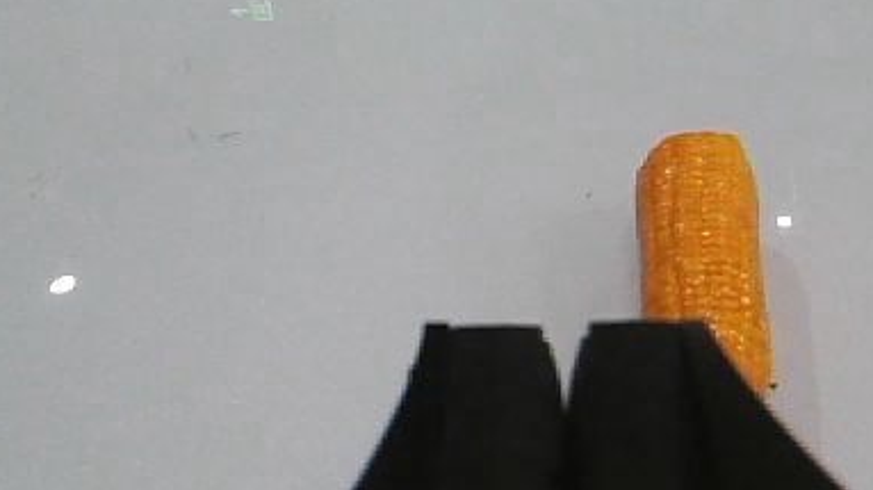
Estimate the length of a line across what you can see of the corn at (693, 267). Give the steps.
Real size ≈ 4.0 cm
Edge pixels: (640, 273), (765, 261)
Size in the image = √((765 − 640)² + (273 − 261)²) = 126 px
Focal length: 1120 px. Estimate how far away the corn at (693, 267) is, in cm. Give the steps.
Depth = focal length × real size ÷ size in the image = 1120 × 4.0 ÷ 126 = 35.6 cm
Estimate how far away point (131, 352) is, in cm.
41.6
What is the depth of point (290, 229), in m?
0.472
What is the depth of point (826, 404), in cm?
34.2
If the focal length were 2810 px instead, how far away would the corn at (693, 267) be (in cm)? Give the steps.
Depth = focal length × real size ÷ size in the image = 2810 × 4.0 ÷ 126 = 89.2 cm
